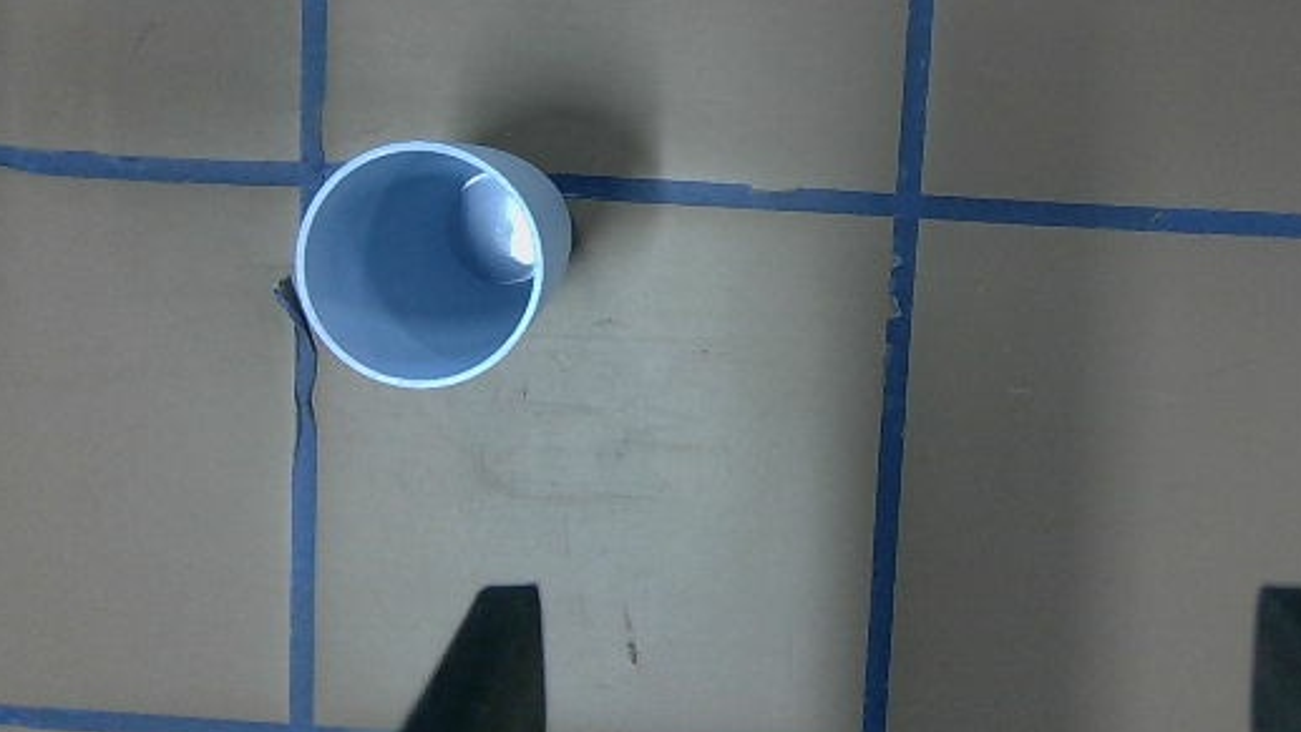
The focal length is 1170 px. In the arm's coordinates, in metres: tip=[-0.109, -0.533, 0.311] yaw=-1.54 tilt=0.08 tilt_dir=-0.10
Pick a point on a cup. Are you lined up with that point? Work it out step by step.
Cup: pixel (431, 247)
Going straight down, the gripper lands at: (829, 308)
Offset right in the picture ~ -0.157 m
Offset up in the picture ~ 0.030 m
Picture right, in the arm's axes = (cos(yaw), sin(yaw)) = (cos(-1.54), sin(-1.54)) = (0.031, -1.000)
Picture up, in the arm's axes = (-sin(yaw), cos(yaw)) = (1.000, 0.031)
Move = offset right * picture right + offset up * picture up = -0.157 * (0.031, -1.000) + 0.030 * (1.000, 0.031) = (0.025, 0.158) m
New position = tip + move = (-0.109, -0.533) + (0.025, 0.158) = (-0.084, -0.375) m
Distance to move = sqrt(0.025**2 + 0.158**2) = 0.160 m
Lined up (within 0.02 m)? 0.160 >= 0.02, so no
